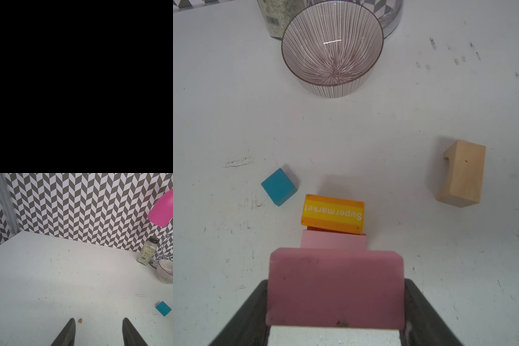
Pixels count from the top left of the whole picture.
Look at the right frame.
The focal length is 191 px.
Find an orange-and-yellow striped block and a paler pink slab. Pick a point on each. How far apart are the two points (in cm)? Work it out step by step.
Orange-and-yellow striped block: at (332, 213), depth: about 18.0 cm
Paler pink slab: at (334, 240), depth: about 16.7 cm
Gap in the image plane: about 2.0 cm
Depth gap = 18.0 - 16.7 = 1.3 cm
Total distance = sqrt(gap in the image plane^2 + depth gap^2) = sqrt(2.0^2 + 1.3^2) = 2.4 cm
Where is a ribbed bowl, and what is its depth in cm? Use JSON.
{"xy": [335, 90], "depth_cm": 20.9}
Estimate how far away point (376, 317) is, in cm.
8.3
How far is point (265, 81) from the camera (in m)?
0.280
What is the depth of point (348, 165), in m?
0.236
